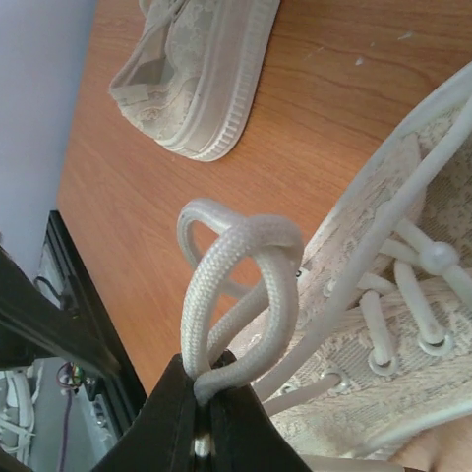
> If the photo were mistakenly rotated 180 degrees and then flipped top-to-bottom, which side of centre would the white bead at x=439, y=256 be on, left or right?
Left.
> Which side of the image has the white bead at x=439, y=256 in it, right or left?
Right.
